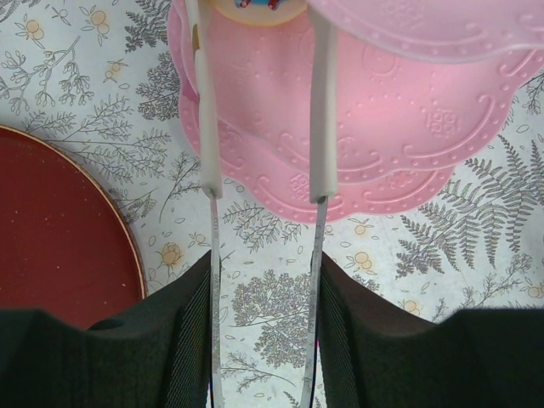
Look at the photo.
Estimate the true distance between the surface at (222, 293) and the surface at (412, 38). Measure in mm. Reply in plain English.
Approximately 272 millimetres.
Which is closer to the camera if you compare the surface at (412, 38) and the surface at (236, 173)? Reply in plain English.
Going with the surface at (412, 38).
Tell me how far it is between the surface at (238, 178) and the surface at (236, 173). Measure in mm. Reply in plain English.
Just about 4 millimetres.
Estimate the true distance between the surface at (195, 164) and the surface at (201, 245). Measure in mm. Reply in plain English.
70 millimetres or so.
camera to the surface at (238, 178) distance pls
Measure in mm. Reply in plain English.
Depth: 292 millimetres.
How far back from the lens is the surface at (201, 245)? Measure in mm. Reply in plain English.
Looks like 317 millimetres.
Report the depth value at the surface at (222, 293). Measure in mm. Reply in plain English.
319 millimetres from the camera.
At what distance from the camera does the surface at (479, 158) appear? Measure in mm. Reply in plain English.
That's 301 millimetres.
